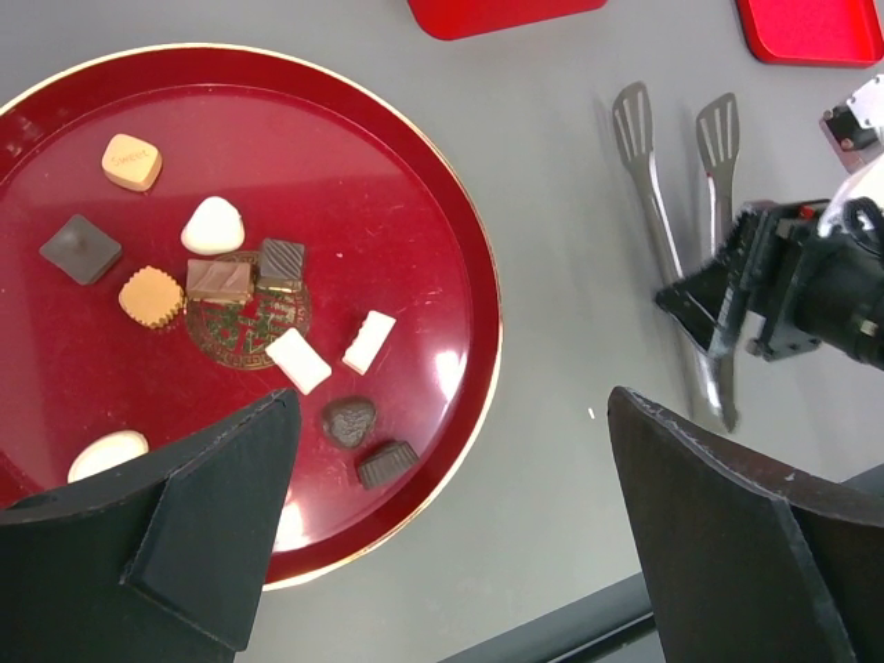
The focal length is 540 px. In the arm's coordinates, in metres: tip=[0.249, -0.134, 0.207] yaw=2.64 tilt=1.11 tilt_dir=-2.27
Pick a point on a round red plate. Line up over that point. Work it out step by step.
Round red plate: pixel (477, 276)
Where the gripper would land: (350, 422)
Error right in the image ≈ 0.080 m
Error up in the image ≈ 0.095 m
Image right, in the arm's axes = (cos(yaw), sin(yaw)) = (cos(2.64), sin(2.64)) = (-0.877, 0.481)
Image up, in the arm's axes = (-sin(yaw), cos(yaw)) = (-0.481, -0.877)
Move = error right * image right + error up * image up = 0.080 * (-0.877, 0.481) + 0.095 * (-0.481, -0.877) = (-0.116, -0.045) m
Target = tip + move = (0.249, -0.134) + (-0.116, -0.045) = (0.133, -0.179) m
Length of the move = sqrt((-0.116)^2 + (-0.045)^2) = 0.124 m
Already lined up (within 0.02 m)? 0.124 >= 0.02, so no
